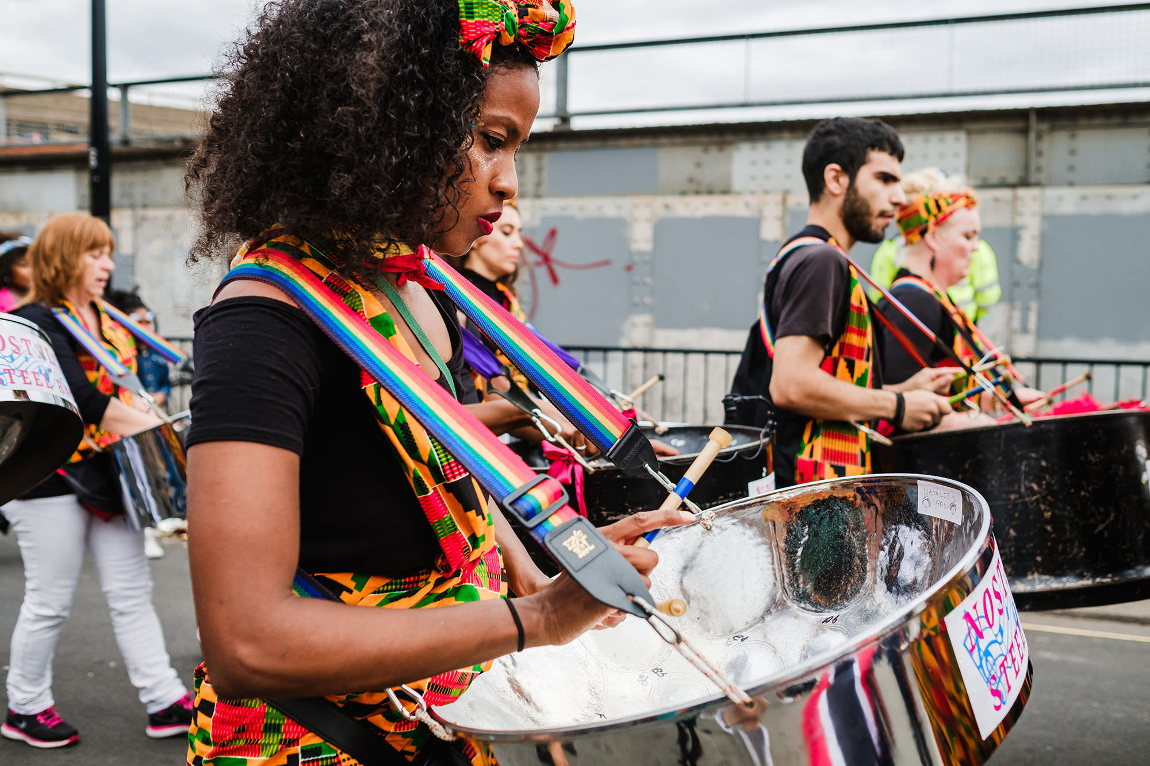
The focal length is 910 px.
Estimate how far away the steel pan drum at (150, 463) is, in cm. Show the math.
Endpoints: (187, 411), (136, 530)
Actual size ≈ 40.8 cm
Size in the image = √((187 − 136)² + (530 − 411)²) = 129 px
Depth = focal length × actual size / size in the image = 910 × 40.8 / 129 = 287.8 cm
